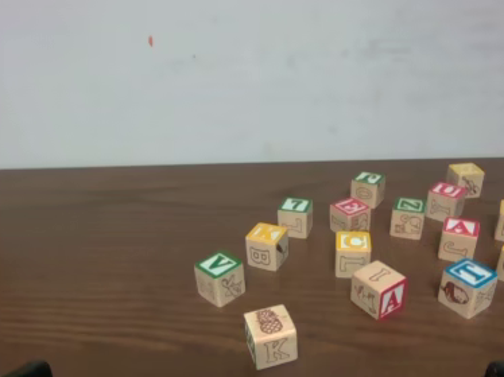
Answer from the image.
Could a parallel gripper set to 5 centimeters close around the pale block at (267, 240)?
Yes.
